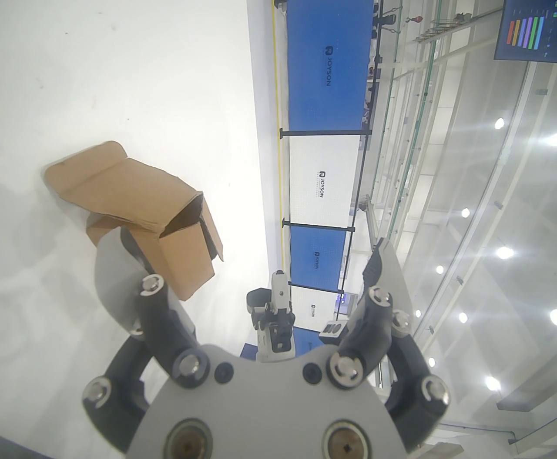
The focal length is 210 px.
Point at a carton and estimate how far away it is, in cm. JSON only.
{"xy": [129, 201], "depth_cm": 17.0}
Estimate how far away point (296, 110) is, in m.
2.795
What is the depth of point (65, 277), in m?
0.169
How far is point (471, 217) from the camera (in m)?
3.818
